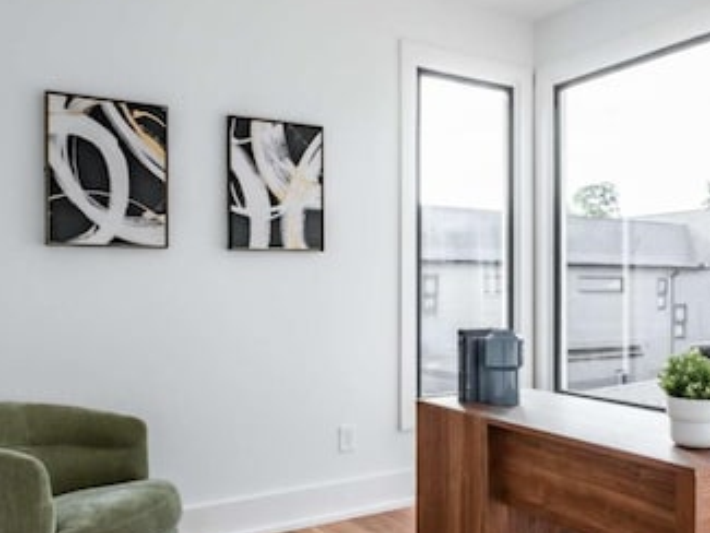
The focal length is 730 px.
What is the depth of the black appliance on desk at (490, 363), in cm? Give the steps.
Edges: (490, 328), (490, 407)
Physical size ~ 26.4 cm
Size in pixels = 407 - 328 = 79 px
Depth = focal length * physical size / size in pixels = 730 * 26.4 / 79 = 243.9 cm
